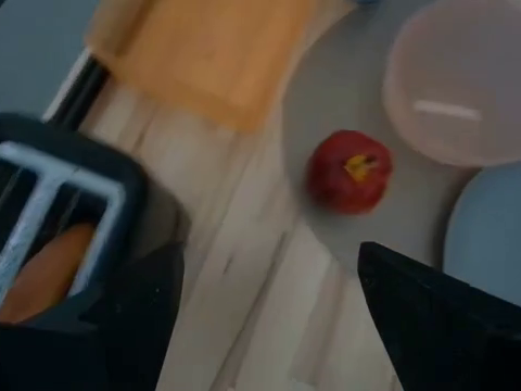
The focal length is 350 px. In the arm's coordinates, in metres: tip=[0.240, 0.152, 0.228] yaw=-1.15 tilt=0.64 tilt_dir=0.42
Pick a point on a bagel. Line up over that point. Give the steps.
Bagel: at (43, 270)
Going straight down, the gripper lands at: (259, 289)
Gap right in the image ≈ -0.122 m
Gap up in the image ≈ 0.004 m
Image right, in the arm's axes = (cos(yaw), sin(yaw)) = (cos(-1.15), sin(-1.15)) = (0.408, -0.913)
Image up, in the arm's axes = (-sin(yaw), cos(yaw)) = (0.913, 0.408)
Move = gap right × image right + gap up × image up = -0.122 × (0.408, -0.913) + 0.004 × (0.913, 0.408) = (-0.046, 0.113) m
Goal = tip + move = (0.240, 0.152) + (-0.046, 0.113) = (0.194, 0.265) m
Length of the move = √((-0.046)² + 0.113²) = 0.122 m
Lined up already (within 0.02 m)? 0.122 ≥ 0.02, so no
